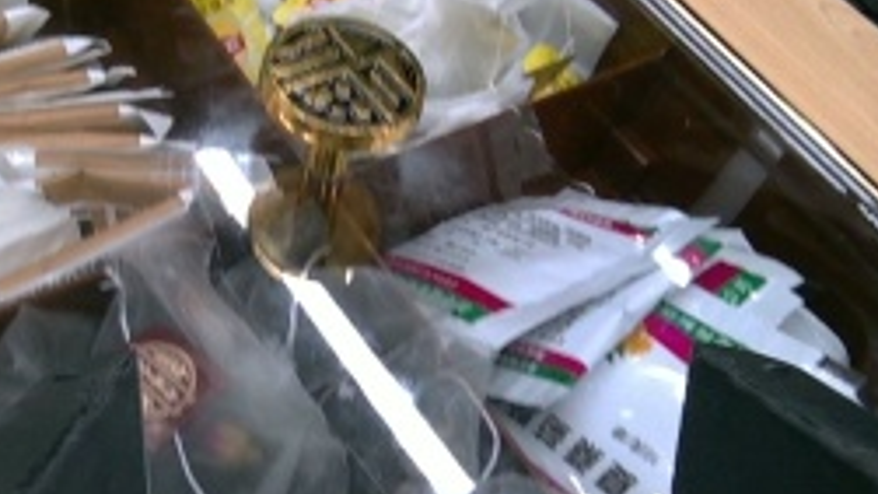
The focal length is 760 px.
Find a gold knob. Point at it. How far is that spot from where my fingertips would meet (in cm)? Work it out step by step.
Where the fingertips would meet: at (408, 380), depth: about 11.2 cm
Gold knob: at (341, 82), depth: about 14.8 cm
Ahead = object depth - fingertip depth = 14.8 - 11.2 = 3.6 cm
Right of the fingertips: about -1.0 cm
Down from the fingertips: about -5.6 cm
Total distance = sqrt(ahead^2 + right^2 + down^2) = sqrt(3.6^2 + (-1.0)^2 + (-5.6)^2) = 6.7 cm
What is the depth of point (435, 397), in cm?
15.3
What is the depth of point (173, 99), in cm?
19.3
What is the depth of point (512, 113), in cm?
20.5
